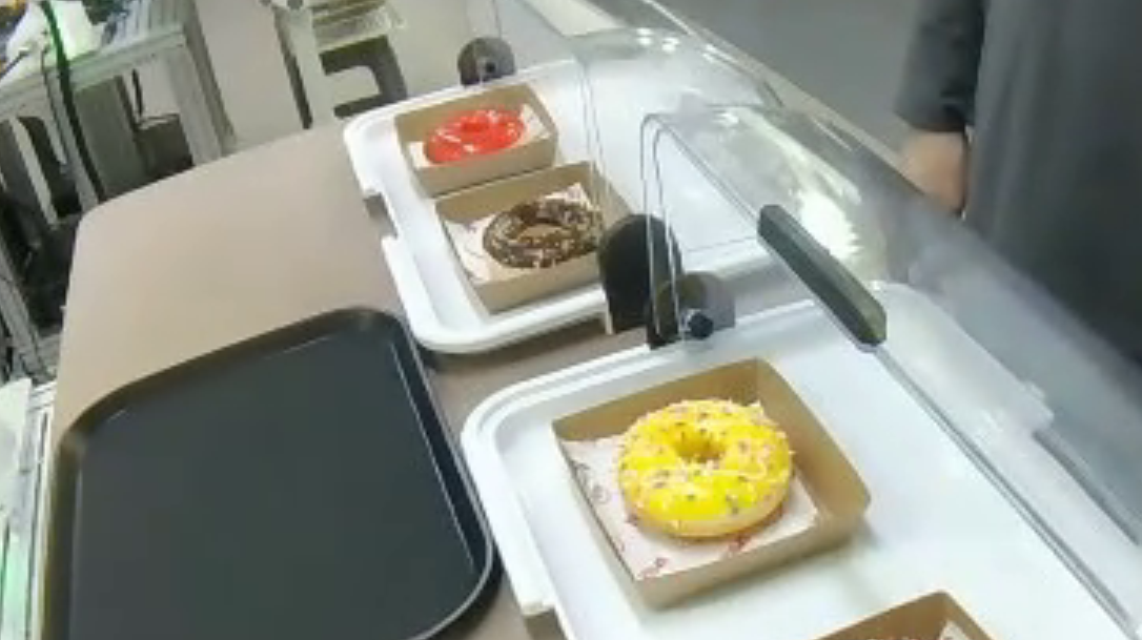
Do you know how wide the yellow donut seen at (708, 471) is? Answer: The yellow donut seen at (708, 471): about 8.8cm.
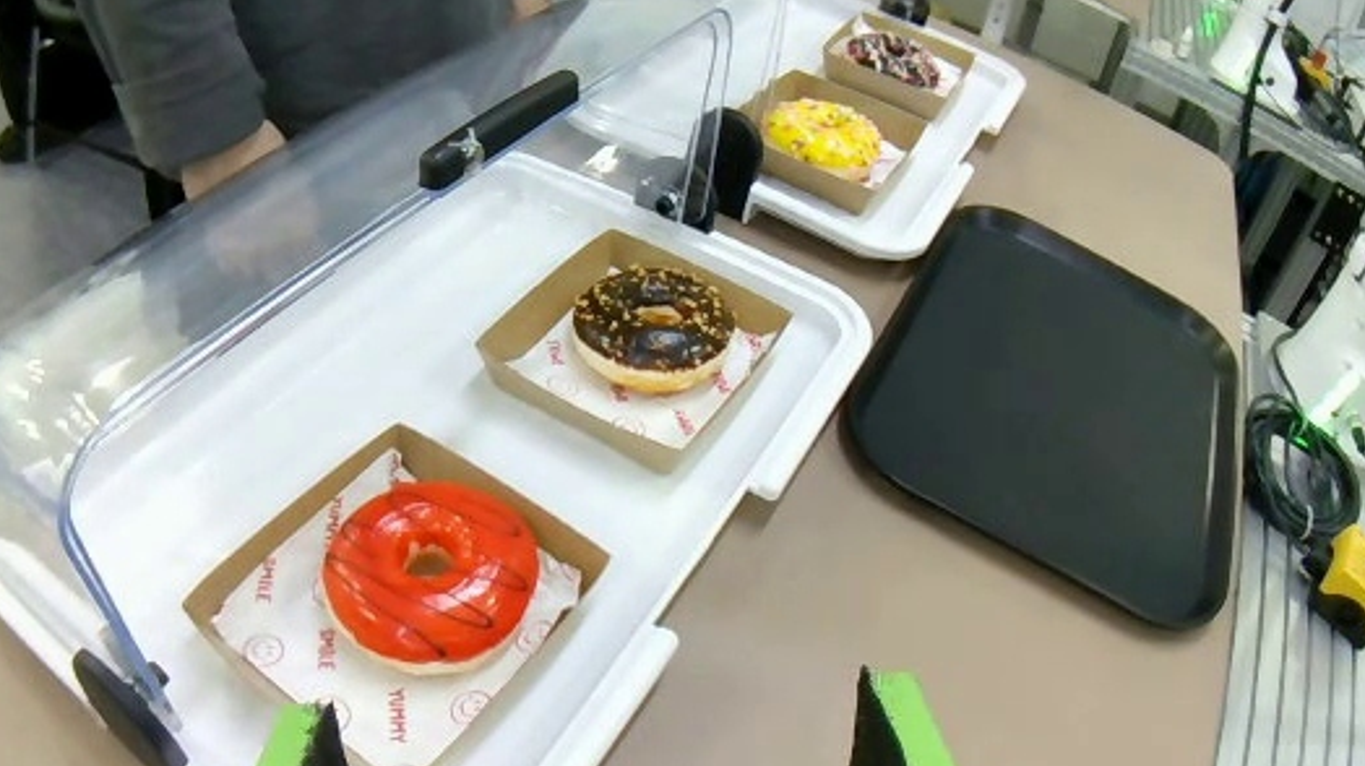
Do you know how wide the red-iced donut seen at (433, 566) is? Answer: The red-iced donut seen at (433, 566): about 9.0cm.
